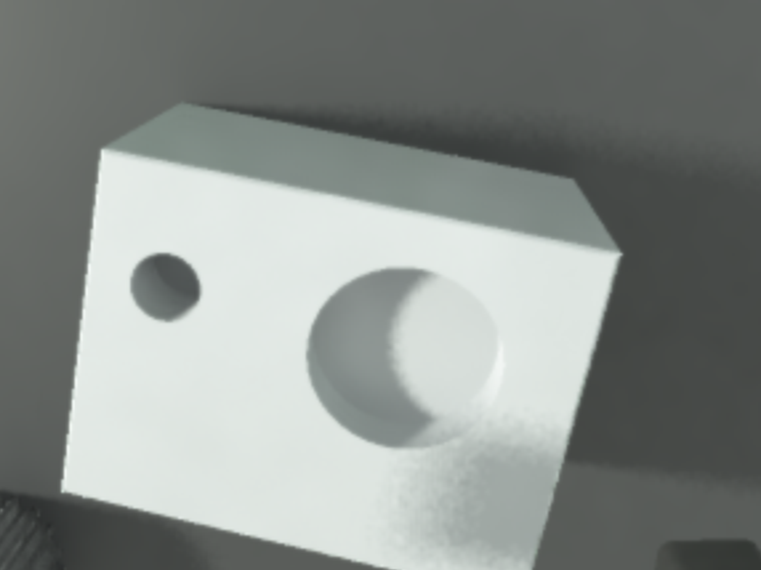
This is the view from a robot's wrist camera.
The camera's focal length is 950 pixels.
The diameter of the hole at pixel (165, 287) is 0.010 m.
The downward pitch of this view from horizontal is 71°.
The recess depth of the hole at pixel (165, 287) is 0.012 m.
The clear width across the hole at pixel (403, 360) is 0.026 m.
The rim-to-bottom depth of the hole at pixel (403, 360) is 0.008 m.
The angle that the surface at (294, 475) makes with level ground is 0°.
